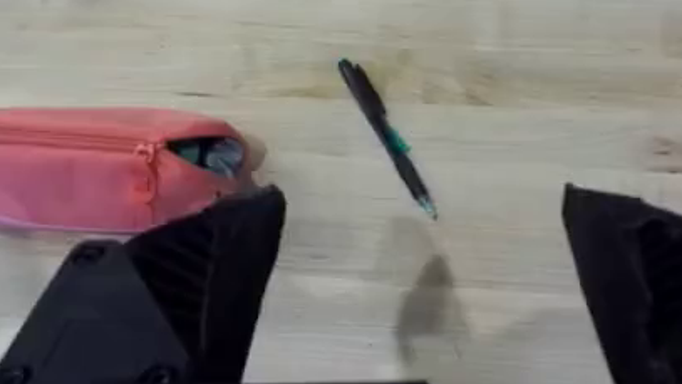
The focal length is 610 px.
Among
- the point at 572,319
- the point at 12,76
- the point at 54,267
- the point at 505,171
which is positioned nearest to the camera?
the point at 572,319

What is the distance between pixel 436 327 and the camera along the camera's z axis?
1.396 ft

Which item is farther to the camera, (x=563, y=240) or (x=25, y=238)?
(x=25, y=238)

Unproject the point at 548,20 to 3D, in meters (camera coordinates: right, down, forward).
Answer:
(0.163, -0.134, 0.459)

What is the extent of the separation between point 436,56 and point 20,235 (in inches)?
13.74

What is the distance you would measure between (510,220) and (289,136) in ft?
0.591

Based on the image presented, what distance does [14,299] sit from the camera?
19.57 inches

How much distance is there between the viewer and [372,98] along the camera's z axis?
467mm

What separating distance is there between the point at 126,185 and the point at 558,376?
1.015 ft

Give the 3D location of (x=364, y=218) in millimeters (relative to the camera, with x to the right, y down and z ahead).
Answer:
(18, 19, 454)

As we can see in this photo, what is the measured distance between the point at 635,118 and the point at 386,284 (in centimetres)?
22.0

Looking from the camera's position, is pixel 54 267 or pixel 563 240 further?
pixel 54 267

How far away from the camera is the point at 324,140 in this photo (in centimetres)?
47.5

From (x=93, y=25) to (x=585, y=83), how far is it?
0.410 meters

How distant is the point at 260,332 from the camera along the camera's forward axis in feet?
1.481

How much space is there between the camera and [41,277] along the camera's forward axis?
1.632 ft

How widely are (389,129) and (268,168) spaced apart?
97 mm

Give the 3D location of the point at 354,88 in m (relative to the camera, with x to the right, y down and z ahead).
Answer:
(0.011, -0.080, 0.470)

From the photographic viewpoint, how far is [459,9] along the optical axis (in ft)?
1.566

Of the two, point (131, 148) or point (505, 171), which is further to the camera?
point (505, 171)

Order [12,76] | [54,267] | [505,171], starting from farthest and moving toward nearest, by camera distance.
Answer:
1. [12,76]
2. [54,267]
3. [505,171]

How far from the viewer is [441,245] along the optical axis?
0.437 m

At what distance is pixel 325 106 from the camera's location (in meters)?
0.482
